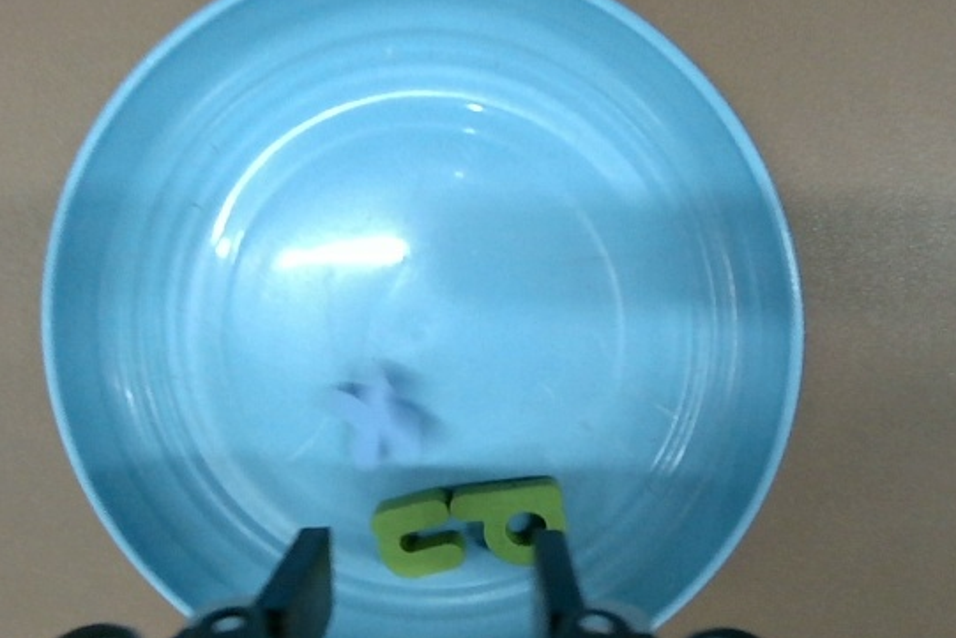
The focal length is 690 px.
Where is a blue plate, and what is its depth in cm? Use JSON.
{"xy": [168, 167], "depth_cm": 18.6}
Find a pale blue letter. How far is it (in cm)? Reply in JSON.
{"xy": [380, 416], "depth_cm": 20.0}
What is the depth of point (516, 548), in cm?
19.7
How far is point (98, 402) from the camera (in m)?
0.191
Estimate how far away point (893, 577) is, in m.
0.205
